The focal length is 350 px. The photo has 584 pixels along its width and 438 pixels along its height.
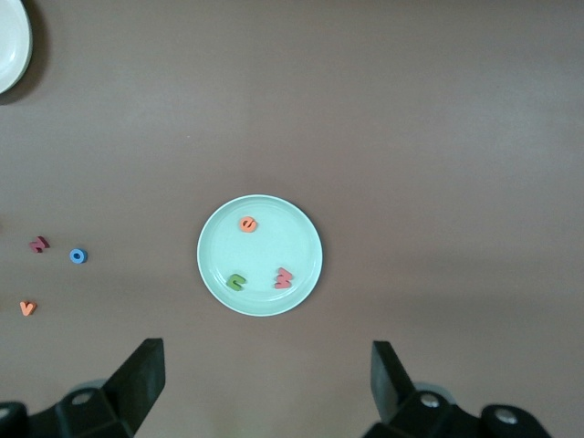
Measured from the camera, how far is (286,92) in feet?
1.77

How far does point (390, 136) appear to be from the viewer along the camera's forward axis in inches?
21.38

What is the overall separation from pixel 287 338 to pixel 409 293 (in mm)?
218

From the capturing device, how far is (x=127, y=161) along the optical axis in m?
0.57

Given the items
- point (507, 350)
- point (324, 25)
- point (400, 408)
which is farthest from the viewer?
point (507, 350)

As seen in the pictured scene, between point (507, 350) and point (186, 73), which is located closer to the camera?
point (186, 73)

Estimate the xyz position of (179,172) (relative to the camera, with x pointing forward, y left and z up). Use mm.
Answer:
(568, 185, 78)

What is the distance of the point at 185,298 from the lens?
603mm

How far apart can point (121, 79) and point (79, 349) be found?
472 millimetres

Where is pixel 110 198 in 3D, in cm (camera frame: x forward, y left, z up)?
(58.1, 30.3, 3.6)

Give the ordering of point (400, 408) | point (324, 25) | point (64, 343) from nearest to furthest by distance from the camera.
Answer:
point (400, 408) → point (324, 25) → point (64, 343)

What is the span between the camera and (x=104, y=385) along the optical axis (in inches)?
4.48

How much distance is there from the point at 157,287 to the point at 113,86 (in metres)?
0.33

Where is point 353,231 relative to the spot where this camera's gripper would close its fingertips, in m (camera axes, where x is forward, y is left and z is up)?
(0.406, -0.106, 0.042)

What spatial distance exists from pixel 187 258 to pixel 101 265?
151 millimetres

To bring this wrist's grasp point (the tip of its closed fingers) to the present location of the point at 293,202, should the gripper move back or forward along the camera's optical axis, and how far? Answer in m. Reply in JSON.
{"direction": "forward", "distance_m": 0.403}

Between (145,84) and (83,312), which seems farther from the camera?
(83,312)

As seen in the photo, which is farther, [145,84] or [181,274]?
[181,274]

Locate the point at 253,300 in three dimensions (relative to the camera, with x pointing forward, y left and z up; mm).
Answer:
(587, 68, -133)

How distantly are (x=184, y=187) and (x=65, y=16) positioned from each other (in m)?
0.32

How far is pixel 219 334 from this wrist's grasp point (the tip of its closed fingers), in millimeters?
482

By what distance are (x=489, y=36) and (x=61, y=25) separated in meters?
0.65

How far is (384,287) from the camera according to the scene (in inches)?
22.89

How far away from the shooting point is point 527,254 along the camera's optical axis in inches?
22.11

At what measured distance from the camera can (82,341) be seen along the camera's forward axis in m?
0.62

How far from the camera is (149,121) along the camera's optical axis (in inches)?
21.93

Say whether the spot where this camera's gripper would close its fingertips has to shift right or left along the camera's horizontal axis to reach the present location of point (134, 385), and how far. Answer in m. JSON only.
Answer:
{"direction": "left", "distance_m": 0.045}
